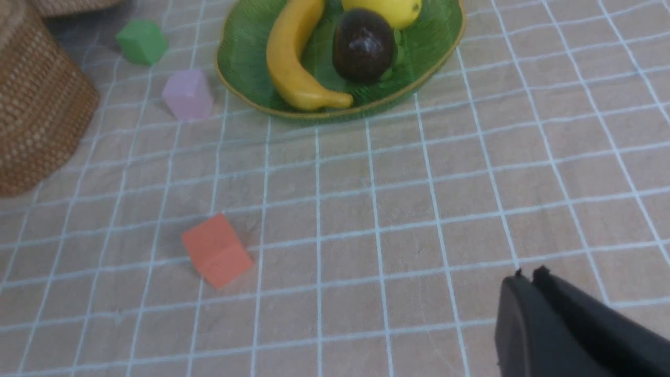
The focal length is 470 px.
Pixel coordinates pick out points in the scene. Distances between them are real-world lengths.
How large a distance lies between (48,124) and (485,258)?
1.414 feet

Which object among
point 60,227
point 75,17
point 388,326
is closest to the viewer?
point 388,326

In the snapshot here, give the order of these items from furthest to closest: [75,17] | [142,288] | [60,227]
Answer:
1. [75,17]
2. [60,227]
3. [142,288]

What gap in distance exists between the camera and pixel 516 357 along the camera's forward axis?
91mm

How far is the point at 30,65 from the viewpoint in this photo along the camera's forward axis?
0.45 m

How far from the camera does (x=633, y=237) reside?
334 mm

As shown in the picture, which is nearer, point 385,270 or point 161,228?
point 385,270

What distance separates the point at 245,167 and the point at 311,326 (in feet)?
0.57

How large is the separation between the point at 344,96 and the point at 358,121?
0.03 m

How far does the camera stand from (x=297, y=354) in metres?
0.34

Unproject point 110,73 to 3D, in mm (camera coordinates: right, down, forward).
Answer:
(-283, -150, 575)

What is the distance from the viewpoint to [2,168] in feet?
1.48

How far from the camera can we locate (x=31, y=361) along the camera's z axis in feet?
1.24

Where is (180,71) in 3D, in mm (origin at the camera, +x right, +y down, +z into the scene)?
(-169, -128, 489)

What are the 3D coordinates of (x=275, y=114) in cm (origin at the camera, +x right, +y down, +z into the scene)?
(-6.5, -7.7, 43.9)

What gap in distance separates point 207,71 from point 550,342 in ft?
1.72

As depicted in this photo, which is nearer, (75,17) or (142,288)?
(142,288)

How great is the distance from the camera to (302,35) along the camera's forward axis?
19.67 inches

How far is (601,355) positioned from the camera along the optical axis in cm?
8.3

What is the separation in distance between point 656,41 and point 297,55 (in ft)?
1.09

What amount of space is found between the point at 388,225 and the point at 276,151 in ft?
0.46

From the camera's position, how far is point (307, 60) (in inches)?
20.19
